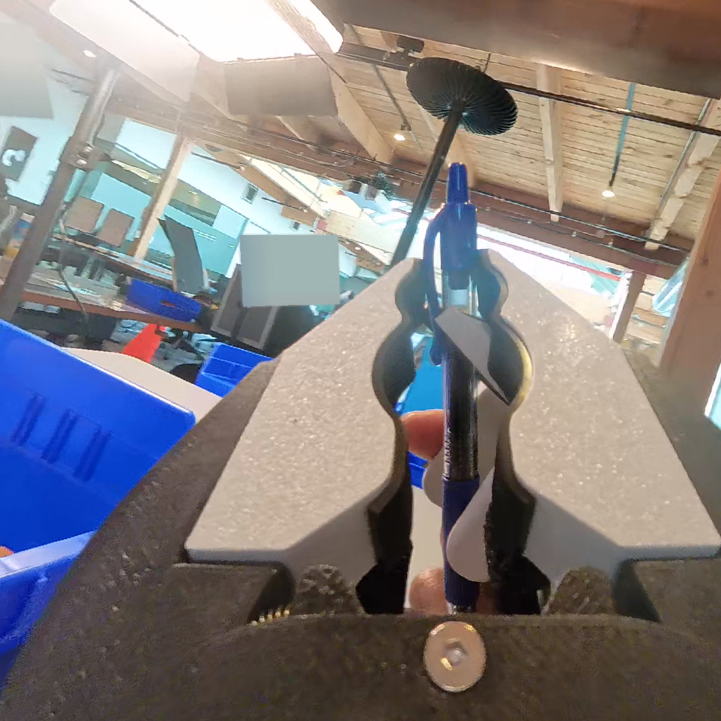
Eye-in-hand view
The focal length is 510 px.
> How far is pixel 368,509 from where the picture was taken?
~7.2 centimetres.
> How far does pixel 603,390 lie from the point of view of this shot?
~8.2 centimetres.
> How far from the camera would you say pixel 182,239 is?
~313.8 centimetres.
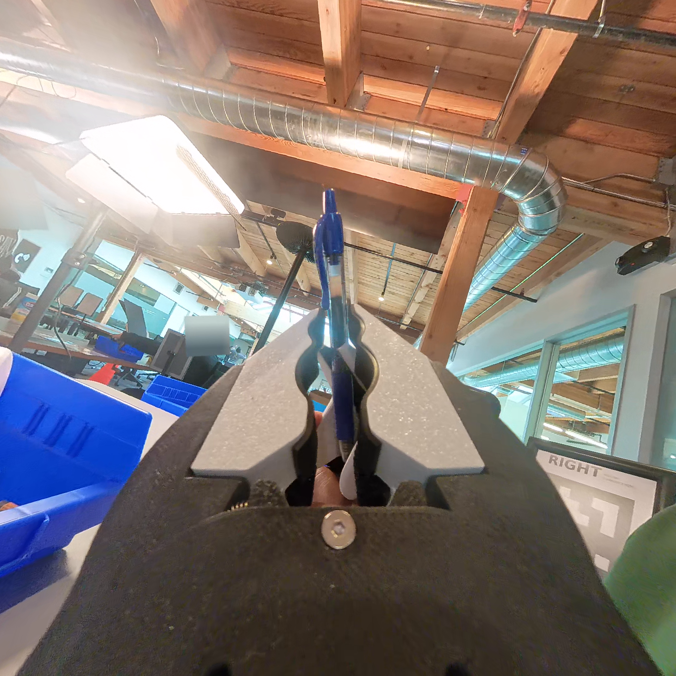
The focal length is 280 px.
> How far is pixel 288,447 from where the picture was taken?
~6.8 centimetres.
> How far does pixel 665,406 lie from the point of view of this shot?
~165.1 centimetres.
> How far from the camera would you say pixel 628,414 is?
~177.8 centimetres.
